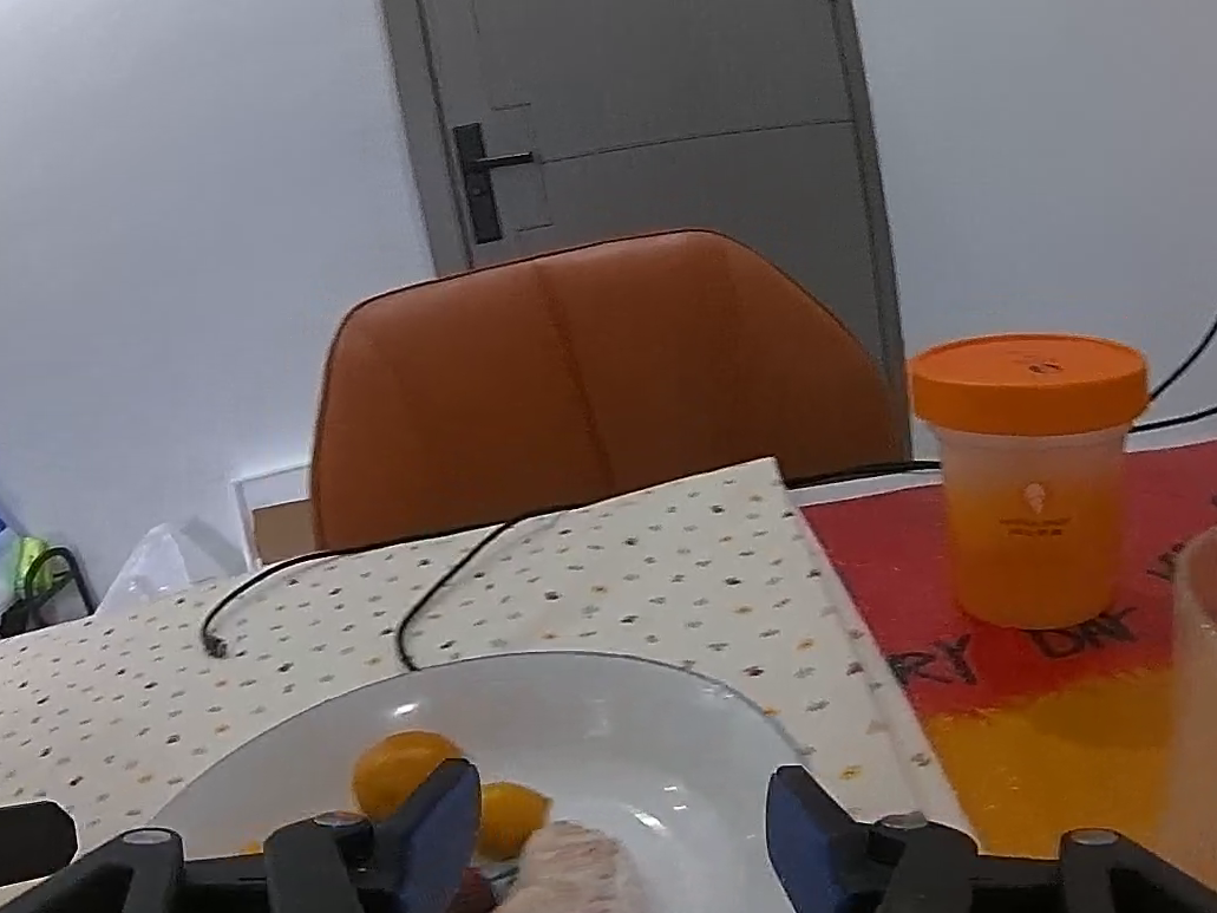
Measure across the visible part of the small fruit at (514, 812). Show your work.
Real size ≈ 2.3 cm
Opposite edges: (512, 857), (516, 783)
Apparent size = √((516 - 512)² + (857 - 783)²) = 74 px
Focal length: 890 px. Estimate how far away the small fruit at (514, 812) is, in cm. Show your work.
Distance from the camera = focal length · real size / apparent size = 890 · 2.3 / 74 = 27.7 cm
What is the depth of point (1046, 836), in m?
0.234
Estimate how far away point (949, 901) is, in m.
0.076
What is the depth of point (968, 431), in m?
0.317
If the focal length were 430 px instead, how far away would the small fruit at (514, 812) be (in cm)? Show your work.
Distance from the camera = focal length · real size / apparent size = 430 · 2.3 / 74 = 13.4 cm
